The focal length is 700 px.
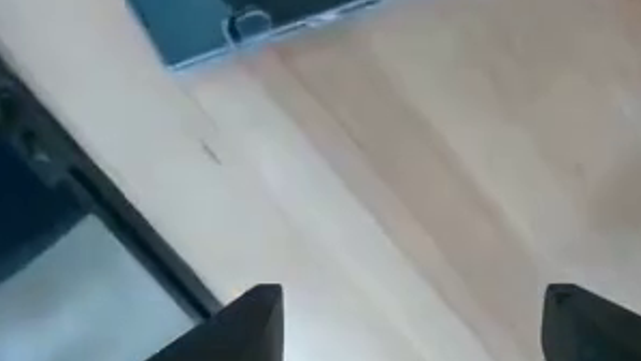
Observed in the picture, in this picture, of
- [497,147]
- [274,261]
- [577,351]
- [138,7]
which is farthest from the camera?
[274,261]

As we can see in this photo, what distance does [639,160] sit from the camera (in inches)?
4.03

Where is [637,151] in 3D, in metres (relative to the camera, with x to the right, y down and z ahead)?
(0.047, -0.004, 0.102)

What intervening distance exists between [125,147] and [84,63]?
0.023 meters

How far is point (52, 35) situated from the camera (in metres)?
0.164

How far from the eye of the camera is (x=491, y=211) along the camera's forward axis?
124mm

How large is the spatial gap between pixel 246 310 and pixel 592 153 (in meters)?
0.058

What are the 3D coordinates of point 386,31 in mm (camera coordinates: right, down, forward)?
(11, -24, 113)

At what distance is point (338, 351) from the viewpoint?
182mm

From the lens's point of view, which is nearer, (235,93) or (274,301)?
(274,301)

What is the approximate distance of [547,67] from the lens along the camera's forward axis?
102 millimetres

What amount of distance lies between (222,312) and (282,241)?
70 mm

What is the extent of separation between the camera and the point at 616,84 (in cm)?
9.7

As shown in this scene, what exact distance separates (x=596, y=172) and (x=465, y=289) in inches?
1.69

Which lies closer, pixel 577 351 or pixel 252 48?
pixel 577 351

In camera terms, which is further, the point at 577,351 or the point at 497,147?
the point at 497,147

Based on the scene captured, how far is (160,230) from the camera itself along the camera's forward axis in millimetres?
194

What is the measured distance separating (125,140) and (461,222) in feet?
0.291

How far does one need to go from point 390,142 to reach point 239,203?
5.1cm

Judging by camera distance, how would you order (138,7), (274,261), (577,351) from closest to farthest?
(577,351) < (138,7) < (274,261)

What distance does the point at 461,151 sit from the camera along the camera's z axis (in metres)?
0.120

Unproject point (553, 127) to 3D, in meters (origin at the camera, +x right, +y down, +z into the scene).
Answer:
(0.036, -0.008, 0.107)

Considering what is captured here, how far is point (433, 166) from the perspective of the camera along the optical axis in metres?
0.125
